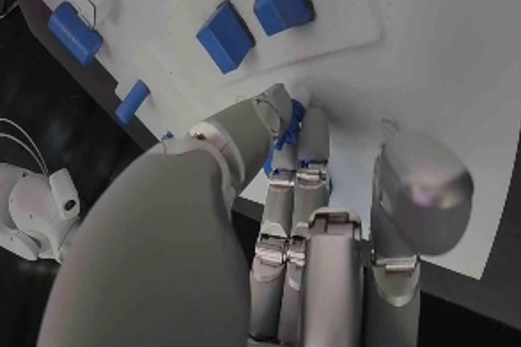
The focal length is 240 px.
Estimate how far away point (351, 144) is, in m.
0.129
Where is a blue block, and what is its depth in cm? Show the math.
Pixel: (227, 39)
Opposite edges: (211, 16), (242, 59)
Apparent span = sqrt((242 - 211)^2 + (59 - 16)^2) = 53 px
Actual span: about 2.1 cm
Distance from the camera = focal length * actual span / apparent span = 240 * 2.1 / 53 = 9.5 cm
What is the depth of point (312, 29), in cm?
8.3
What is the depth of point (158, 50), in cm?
18.2
